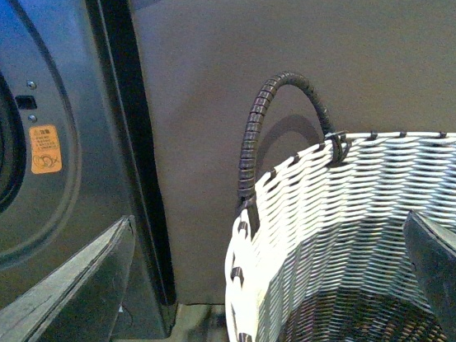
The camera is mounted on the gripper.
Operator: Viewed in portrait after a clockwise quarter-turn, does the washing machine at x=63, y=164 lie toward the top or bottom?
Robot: top
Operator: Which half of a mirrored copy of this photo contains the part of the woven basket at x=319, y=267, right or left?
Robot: left
